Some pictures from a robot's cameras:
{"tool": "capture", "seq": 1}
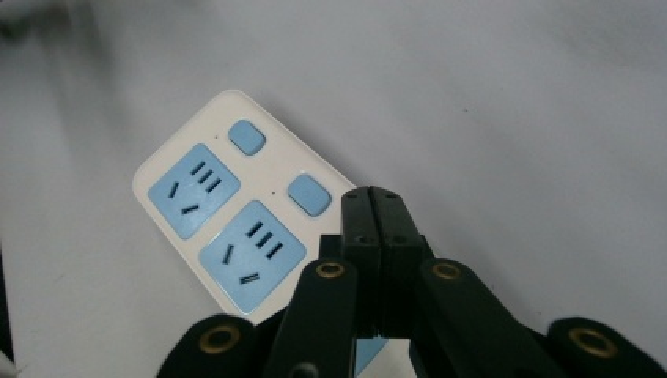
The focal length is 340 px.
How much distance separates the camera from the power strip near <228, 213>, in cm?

Roughly 14.4 centimetres.

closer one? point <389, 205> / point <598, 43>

Point <389, 205>.

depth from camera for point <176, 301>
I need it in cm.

Roughly 16.6 centimetres.

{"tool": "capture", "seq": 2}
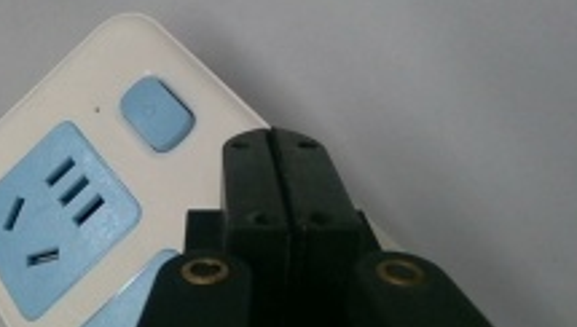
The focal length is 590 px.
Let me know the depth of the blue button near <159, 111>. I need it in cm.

Roughly 12.6 centimetres.

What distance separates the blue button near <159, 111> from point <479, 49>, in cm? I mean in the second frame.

Roughly 8.0 centimetres.

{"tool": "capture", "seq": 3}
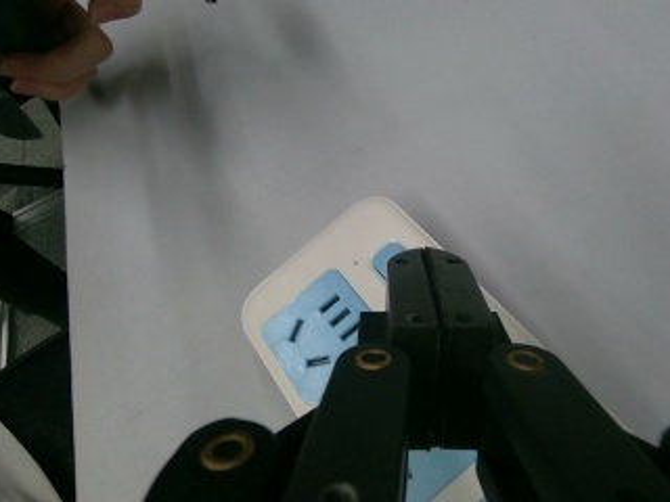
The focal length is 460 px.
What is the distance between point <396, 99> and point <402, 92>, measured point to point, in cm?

Roughly 0.5 centimetres.

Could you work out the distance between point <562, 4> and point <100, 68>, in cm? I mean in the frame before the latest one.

Roughly 11.2 centimetres.

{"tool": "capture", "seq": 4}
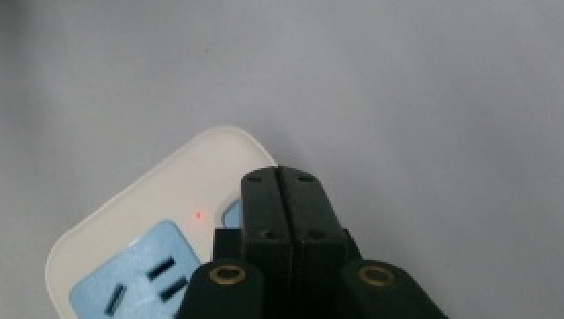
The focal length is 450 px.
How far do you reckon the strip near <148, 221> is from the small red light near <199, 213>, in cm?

Roughly 1.4 centimetres.

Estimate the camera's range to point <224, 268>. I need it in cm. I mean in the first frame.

Roughly 13.6 centimetres.

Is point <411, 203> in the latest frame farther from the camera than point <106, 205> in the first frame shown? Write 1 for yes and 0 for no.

0

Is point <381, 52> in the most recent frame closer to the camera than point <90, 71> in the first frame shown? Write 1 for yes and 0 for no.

1

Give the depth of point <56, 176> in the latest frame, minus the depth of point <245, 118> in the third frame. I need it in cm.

-9.8 centimetres.

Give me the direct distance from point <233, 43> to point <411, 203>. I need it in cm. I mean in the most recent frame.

Roughly 8.7 centimetres.

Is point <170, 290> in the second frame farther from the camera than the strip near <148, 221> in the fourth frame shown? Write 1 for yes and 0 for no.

0

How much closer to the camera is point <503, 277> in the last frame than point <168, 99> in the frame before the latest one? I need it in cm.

15.4 centimetres.

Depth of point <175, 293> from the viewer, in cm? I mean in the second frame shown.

Roughly 6.5 centimetres.

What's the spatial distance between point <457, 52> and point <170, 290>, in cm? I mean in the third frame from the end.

Roughly 10.9 centimetres.

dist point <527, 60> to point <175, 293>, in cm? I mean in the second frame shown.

Roughly 11.3 centimetres.

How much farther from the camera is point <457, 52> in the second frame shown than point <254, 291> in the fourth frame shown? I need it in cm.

8.5 centimetres.

